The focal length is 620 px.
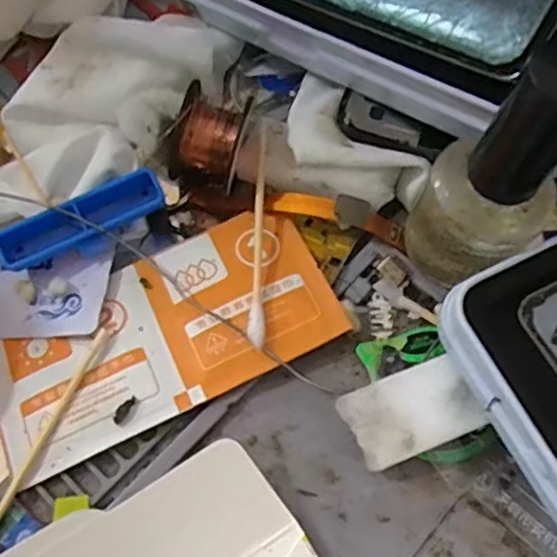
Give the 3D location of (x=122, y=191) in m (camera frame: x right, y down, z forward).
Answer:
(-0.048, -0.027, 0.192)

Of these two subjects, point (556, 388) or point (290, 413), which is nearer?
point (556, 388)

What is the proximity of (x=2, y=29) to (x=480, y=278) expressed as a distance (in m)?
0.17

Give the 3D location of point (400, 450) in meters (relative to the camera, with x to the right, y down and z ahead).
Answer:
(0.030, 0.042, 0.152)

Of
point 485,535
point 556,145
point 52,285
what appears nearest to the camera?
point 556,145

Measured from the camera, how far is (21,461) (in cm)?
16.5

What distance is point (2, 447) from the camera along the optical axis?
0.562ft

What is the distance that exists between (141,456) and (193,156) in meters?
0.09

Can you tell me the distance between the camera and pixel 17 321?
18.6 centimetres

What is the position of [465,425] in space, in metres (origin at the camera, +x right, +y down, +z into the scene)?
(0.047, 0.037, 0.154)

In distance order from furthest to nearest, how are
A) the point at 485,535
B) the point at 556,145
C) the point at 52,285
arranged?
the point at 52,285, the point at 485,535, the point at 556,145

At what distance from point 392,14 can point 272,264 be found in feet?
0.25

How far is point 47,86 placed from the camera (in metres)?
0.20

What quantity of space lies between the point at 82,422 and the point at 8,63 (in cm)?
13.6

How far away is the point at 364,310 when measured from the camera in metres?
0.18

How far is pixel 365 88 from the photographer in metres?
0.20

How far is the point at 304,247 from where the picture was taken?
19.0 cm

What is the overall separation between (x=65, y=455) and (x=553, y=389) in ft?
0.41

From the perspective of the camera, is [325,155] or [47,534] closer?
[47,534]

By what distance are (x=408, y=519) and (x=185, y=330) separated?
0.263 ft

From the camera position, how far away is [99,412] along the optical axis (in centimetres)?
16.9

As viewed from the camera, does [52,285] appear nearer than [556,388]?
No

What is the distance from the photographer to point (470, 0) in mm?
163
